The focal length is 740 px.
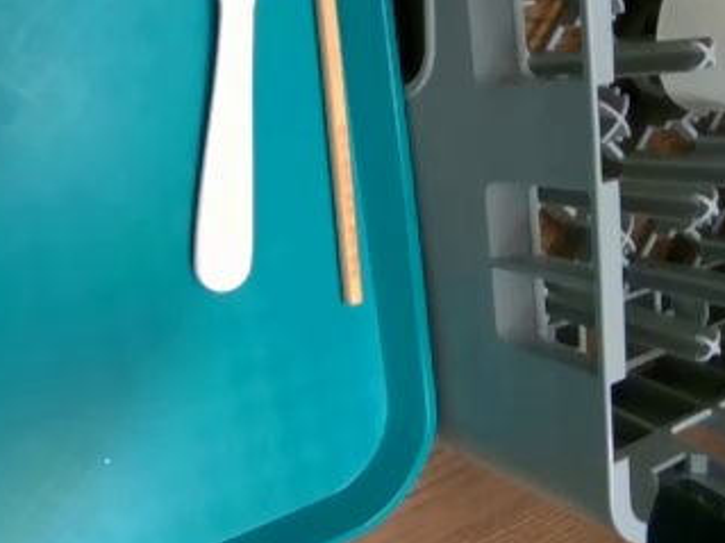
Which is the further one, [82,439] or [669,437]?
[669,437]

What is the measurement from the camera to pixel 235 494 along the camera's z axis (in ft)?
0.975

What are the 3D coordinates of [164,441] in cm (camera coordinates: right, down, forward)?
(-7.5, 6.4, 27.6)

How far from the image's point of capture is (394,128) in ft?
0.938

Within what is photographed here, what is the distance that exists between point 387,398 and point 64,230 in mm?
155

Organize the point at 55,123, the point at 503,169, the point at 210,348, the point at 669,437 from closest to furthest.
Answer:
the point at 55,123, the point at 503,169, the point at 210,348, the point at 669,437

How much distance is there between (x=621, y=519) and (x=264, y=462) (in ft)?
0.439

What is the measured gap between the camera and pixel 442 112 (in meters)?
0.273

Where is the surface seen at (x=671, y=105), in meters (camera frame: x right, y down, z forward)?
(0.144, -0.078, 0.357)

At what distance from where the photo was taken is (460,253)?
28.8cm

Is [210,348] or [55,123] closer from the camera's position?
[55,123]

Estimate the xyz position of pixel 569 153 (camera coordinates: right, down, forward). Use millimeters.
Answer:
(63, -37, 233)

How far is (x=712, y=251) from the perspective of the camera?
1.277 feet

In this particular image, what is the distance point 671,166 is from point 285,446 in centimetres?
20.8

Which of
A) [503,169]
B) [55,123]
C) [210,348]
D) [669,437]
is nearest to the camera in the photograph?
[55,123]

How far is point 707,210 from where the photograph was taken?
0.885ft

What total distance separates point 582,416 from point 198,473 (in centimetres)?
14.4

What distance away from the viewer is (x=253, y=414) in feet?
0.964

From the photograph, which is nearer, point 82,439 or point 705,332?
point 82,439

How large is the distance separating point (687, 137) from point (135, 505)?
0.305 metres

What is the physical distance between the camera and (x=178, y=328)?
27.0 centimetres

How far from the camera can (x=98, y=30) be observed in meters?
0.235

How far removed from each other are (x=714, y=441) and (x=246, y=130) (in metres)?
0.232
